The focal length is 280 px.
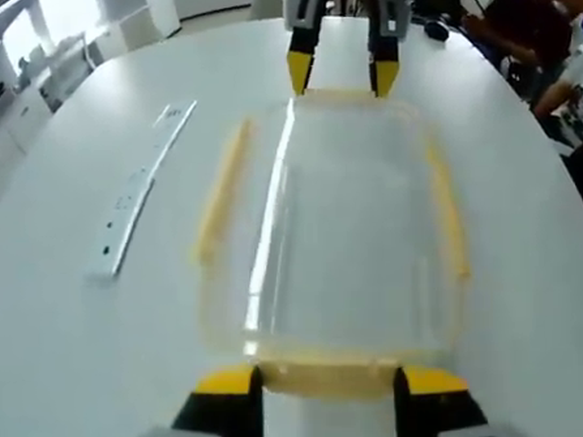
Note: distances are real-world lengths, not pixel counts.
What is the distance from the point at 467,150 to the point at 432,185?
0.295ft

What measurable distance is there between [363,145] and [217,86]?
0.274 meters

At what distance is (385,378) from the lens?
98mm

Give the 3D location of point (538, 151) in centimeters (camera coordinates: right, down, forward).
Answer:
(35.0, -10.9, 27.1)

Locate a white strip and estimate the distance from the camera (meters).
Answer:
(138, 191), 0.295 meters

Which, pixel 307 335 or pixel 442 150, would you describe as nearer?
pixel 307 335

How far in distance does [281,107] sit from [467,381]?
0.366m

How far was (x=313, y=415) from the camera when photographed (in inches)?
6.11

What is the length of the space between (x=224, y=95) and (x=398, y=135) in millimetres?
260

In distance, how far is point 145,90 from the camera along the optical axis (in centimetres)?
46.3

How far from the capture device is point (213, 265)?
0.230 m

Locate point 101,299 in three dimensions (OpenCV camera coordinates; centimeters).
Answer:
(-19.9, 7.6, 22.4)

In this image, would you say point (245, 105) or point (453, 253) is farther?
point (245, 105)

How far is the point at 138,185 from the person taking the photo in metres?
0.300

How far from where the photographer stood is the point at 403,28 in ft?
0.581

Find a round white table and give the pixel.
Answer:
[59,359]

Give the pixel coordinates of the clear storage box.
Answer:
(341, 236)

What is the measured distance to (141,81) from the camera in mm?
502

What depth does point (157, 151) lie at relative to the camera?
0.332m

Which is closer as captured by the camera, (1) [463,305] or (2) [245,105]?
(1) [463,305]
